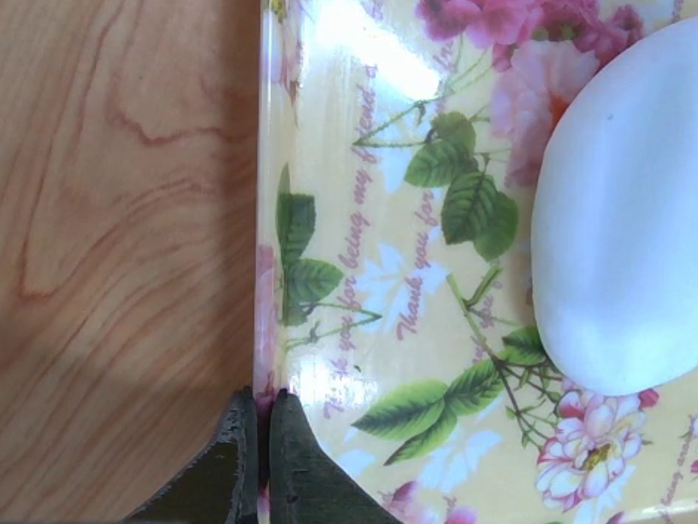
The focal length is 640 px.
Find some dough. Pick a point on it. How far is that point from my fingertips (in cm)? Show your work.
Where the fingertips would meet: pixel (266, 405), depth ≈ 14.9 cm
Dough: pixel (666, 207), depth ≈ 14.8 cm
Forward = object depth − fingertip depth = 14.8 − 14.9 = -0.1 cm
Right of the fingertips ≈ 9.3 cm
Down from the fingertips ≈ -4.6 cm
Distance = √(forward² + right² + down²) = √((-0.1)² + 9.3² + (-4.6)²) = 10.4 cm
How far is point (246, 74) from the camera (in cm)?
13.0
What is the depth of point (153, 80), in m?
0.126
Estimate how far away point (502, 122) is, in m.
0.146
